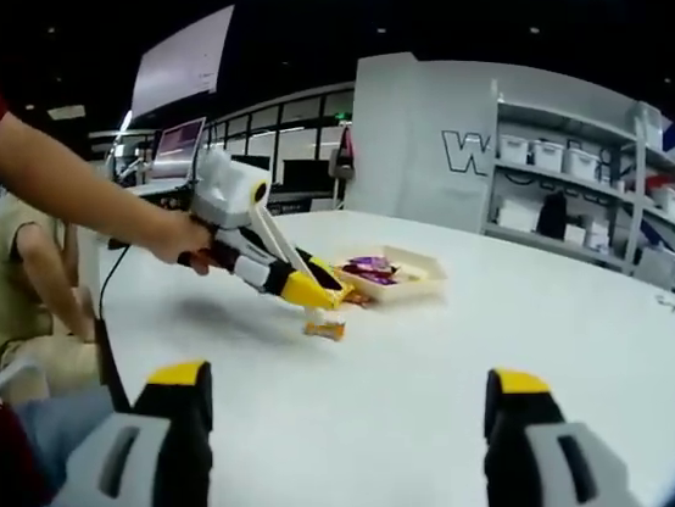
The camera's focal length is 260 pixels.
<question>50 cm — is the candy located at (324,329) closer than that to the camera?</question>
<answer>Yes.</answer>
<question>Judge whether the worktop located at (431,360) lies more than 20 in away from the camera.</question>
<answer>No.</answer>
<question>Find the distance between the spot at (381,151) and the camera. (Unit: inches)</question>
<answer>98.4</answer>
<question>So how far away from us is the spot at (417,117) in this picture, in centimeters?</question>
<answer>240.8</answer>
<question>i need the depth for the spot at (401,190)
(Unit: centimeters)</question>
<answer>258.1</answer>
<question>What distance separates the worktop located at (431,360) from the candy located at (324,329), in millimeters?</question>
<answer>114</answer>
